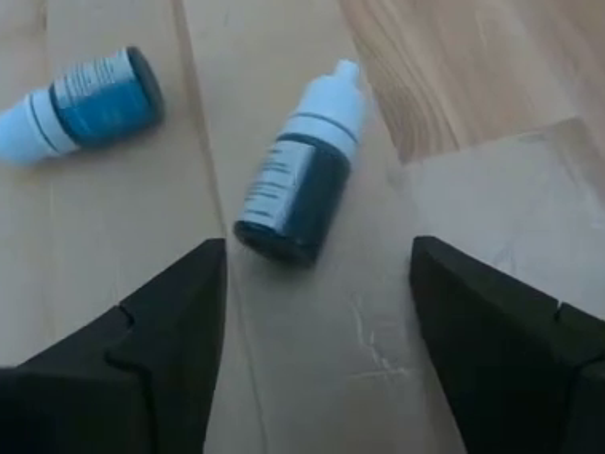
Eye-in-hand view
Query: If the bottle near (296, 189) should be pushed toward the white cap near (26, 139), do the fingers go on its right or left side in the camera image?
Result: Right.
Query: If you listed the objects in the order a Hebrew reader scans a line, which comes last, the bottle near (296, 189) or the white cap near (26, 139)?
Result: The white cap.
